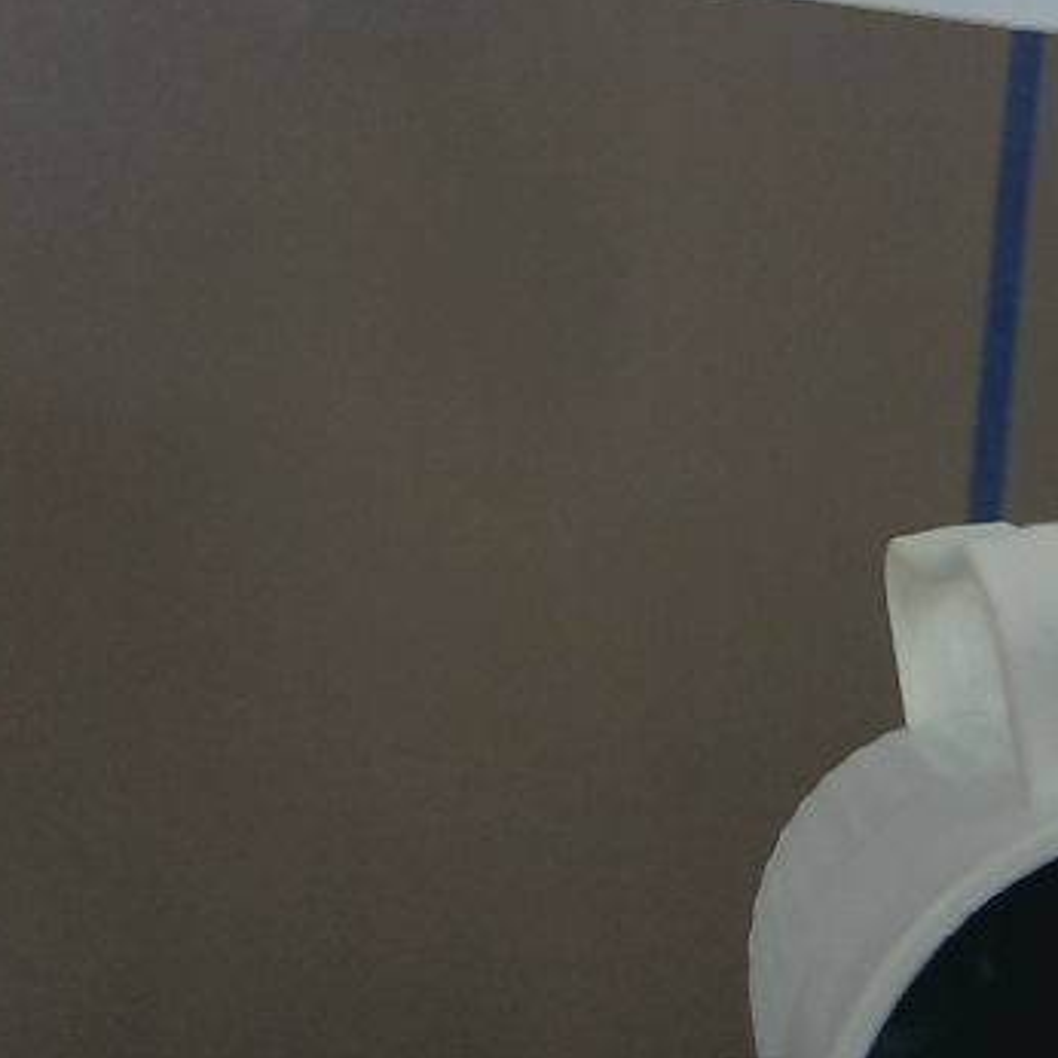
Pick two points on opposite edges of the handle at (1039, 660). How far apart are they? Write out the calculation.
True span ≈ 3.3 cm
Edges: (1022, 530), (1057, 797)
Span in the image = √((1057 - 1022)² + (797 - 530)²) = 269 px
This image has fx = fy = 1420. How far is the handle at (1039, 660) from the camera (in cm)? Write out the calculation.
Depth = focal length · true span / span in the image = 1420 · 3.3 / 269 = 17.4 cm
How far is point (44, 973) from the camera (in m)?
0.411
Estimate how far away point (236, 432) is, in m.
0.434
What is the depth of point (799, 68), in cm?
44.8
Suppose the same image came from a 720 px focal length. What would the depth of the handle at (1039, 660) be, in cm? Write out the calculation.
Depth = focal length · true span / span in the image = 720 · 3.3 / 269 = 8.8 cm
